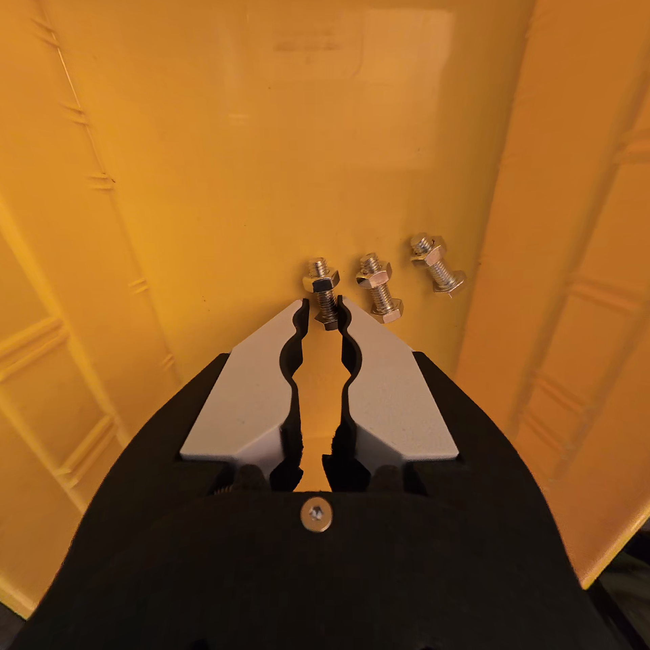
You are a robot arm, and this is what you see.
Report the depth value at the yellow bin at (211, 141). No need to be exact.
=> 5 in
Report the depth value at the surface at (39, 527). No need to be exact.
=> 3 in
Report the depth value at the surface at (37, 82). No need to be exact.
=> 4 in
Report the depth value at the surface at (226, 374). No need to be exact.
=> 3 in
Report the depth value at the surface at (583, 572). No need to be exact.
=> 5 in
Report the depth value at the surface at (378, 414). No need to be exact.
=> 3 in
